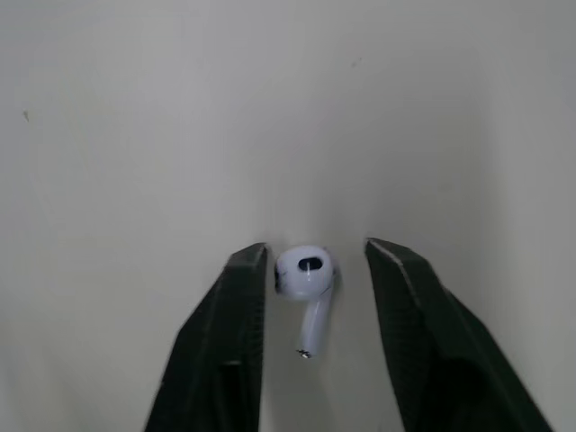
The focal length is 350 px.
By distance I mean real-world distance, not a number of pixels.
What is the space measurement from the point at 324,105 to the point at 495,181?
5.6cm

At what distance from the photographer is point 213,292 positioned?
74 mm

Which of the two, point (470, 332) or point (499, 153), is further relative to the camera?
point (499, 153)

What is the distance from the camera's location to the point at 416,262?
0.250 feet

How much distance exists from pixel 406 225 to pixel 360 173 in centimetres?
2.1

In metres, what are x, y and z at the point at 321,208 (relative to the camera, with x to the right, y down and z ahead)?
(0.009, -0.003, 0.107)

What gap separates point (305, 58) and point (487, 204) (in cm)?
7.0

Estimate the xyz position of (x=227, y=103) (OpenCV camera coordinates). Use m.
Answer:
(-0.019, -0.034, 0.105)

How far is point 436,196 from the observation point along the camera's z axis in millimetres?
106

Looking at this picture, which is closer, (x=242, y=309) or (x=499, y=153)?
(x=242, y=309)

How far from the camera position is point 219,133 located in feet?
0.350

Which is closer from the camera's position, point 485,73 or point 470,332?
point 470,332

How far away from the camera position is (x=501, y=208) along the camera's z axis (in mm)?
106

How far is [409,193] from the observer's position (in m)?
0.106

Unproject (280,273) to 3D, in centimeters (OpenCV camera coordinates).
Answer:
(-0.3, 1.6, 10.5)

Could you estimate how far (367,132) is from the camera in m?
0.104

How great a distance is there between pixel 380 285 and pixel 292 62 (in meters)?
0.068

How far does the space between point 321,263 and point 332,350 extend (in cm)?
2.8

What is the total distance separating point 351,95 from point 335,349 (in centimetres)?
7.6

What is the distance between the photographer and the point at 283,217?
10.8cm

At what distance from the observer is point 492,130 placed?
10.3cm
